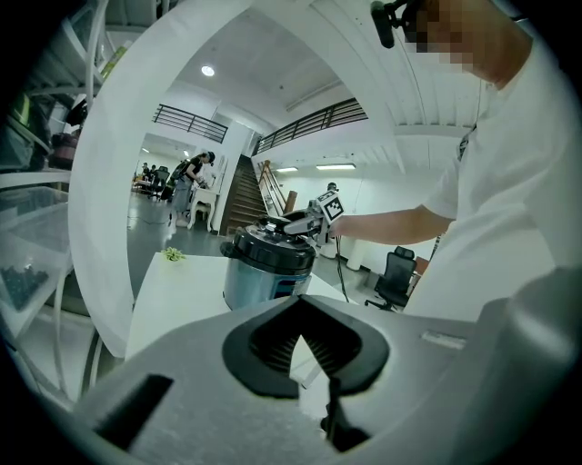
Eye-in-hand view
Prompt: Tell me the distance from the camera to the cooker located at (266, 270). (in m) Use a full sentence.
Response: The estimated depth of the cooker located at (266, 270) from the camera is 0.29 metres.

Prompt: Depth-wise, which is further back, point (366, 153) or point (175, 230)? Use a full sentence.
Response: Ranking point (366, 153) and point (175, 230) by depth, the farther comes out as point (366, 153).

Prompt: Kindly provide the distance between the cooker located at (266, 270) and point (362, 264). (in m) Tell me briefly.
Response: Straight-line distance, the cooker located at (266, 270) to point (362, 264): 3.25 metres.

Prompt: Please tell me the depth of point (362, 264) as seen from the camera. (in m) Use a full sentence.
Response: In this image, the depth of point (362, 264) is roughly 2.99 metres.

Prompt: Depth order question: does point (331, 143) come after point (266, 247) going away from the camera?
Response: yes

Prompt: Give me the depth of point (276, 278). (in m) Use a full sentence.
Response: Relative to the camera, point (276, 278) sits at a depth of 0.30 metres.

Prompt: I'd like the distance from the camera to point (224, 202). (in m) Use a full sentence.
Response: Point (224, 202) lies at roughly 2.32 metres from the camera.

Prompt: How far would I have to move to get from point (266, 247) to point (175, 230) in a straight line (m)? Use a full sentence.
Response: Point (266, 247) and point (175, 230) sit about 2.65 metres from each other.

